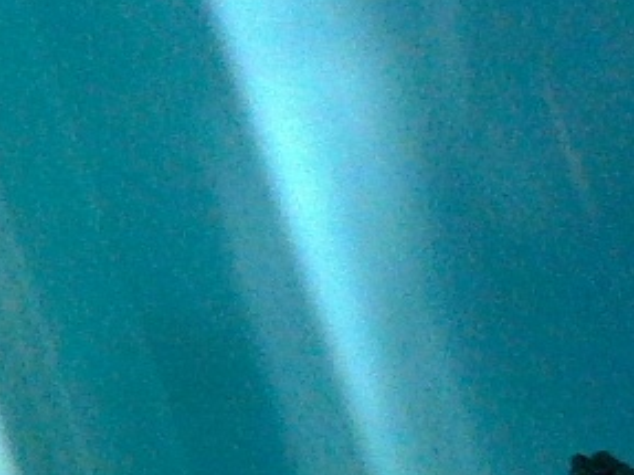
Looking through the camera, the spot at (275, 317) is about 0.15 m away.
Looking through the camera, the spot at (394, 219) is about 0.16 m away.
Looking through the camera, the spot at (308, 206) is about 0.15 m away.
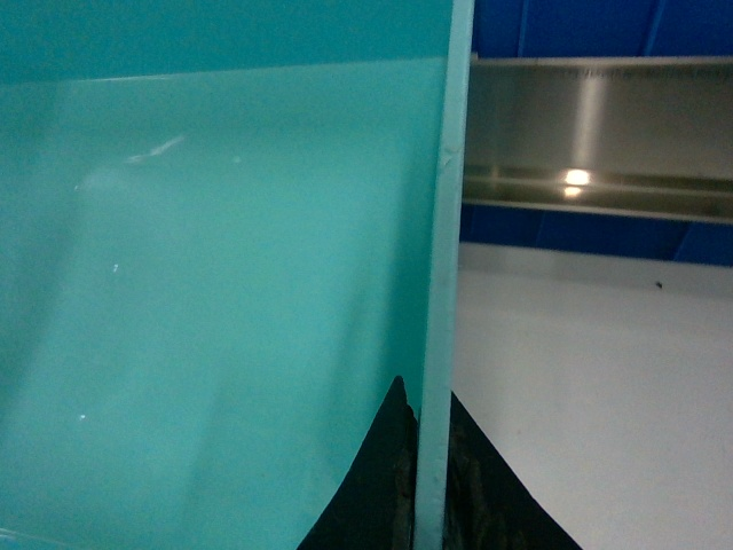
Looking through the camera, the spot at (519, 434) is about 0.31 m away.
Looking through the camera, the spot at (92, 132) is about 0.23 m away.
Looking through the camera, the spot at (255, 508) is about 0.17 m away.
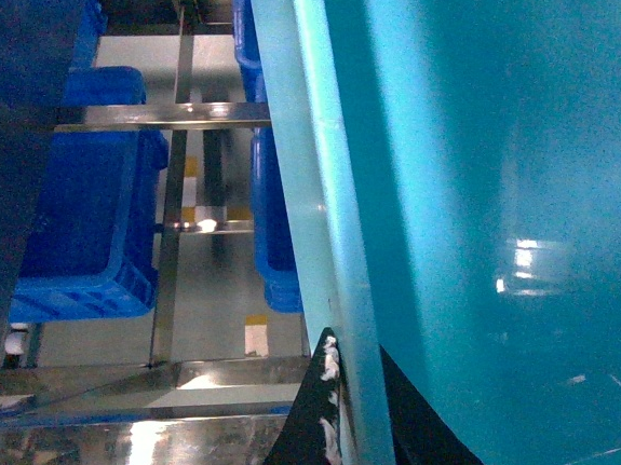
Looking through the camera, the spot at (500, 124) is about 0.17 m away.
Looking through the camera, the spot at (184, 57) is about 0.81 m away.
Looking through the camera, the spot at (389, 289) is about 0.16 m away.
